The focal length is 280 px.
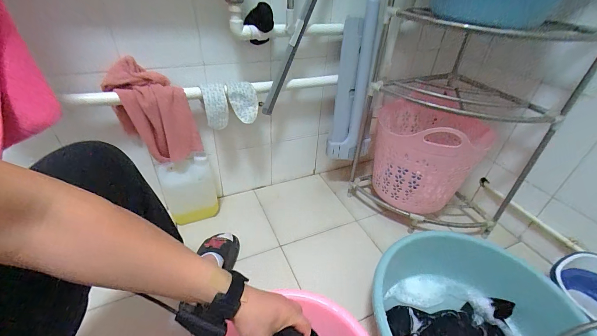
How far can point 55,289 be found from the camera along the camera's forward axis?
39.4 cm

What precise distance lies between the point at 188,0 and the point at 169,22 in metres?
0.072

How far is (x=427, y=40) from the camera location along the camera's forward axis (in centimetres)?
97.9

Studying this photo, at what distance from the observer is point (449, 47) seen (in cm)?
103.5

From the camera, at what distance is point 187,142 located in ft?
2.772

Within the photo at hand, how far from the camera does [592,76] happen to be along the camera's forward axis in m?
0.647

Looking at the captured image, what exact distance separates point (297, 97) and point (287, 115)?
0.085 metres

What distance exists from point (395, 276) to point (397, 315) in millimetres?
104

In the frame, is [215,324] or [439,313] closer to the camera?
[215,324]

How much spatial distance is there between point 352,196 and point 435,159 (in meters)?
0.418

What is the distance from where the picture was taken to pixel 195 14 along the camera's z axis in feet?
2.389

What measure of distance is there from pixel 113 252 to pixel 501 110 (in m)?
0.937

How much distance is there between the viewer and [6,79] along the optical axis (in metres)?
0.479

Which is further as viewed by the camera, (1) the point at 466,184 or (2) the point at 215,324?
(1) the point at 466,184

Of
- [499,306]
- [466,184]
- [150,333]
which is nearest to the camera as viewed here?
[150,333]

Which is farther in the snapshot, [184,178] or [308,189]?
[308,189]

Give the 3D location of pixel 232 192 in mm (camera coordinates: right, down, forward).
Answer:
(-267, 101, 1118)

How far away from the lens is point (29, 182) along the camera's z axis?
257 mm

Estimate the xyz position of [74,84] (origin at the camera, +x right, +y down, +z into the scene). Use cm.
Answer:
(-54.0, -20.1, 66.2)

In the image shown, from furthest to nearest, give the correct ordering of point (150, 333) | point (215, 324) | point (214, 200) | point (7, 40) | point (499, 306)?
point (214, 200) > point (499, 306) > point (150, 333) > point (7, 40) > point (215, 324)

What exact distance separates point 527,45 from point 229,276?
2.977 feet

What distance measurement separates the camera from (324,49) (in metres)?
0.887

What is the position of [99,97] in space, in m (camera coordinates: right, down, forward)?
(-0.495, -0.175, 0.685)
